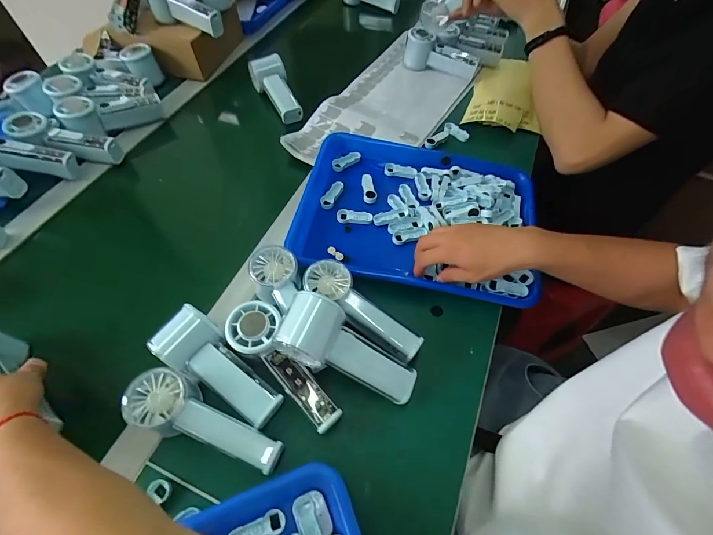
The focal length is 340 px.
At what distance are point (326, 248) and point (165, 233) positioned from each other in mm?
813

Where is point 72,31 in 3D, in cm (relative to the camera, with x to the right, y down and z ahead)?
(-87.5, -72.6, 106.5)

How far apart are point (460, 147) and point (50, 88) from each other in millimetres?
688

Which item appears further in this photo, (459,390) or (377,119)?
(377,119)

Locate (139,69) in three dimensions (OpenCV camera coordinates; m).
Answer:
(-0.391, -0.354, 0.621)

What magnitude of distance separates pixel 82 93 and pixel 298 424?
0.640 meters

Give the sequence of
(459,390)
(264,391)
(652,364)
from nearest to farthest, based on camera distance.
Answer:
(652,364) → (264,391) → (459,390)

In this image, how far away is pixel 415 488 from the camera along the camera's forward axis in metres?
0.345

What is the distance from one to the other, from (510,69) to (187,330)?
826mm

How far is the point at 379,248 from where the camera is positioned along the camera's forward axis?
484 millimetres

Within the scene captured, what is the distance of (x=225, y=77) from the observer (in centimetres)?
70.0

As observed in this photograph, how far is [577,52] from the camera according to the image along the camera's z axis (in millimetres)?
674

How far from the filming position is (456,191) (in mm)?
527

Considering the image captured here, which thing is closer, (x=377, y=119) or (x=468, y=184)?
(x=468, y=184)

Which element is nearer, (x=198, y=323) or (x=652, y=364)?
(x=652, y=364)

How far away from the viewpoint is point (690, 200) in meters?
0.599

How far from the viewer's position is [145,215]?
100.9cm

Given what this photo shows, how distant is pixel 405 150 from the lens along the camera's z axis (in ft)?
1.805

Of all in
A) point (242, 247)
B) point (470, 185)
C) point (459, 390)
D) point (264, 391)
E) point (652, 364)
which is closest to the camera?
point (652, 364)

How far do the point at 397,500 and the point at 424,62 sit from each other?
0.773 m

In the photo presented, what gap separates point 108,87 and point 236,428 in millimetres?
604

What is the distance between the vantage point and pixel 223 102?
2.472 ft

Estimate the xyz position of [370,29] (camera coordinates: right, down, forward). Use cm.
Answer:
(3.7, -64.1, 94.0)
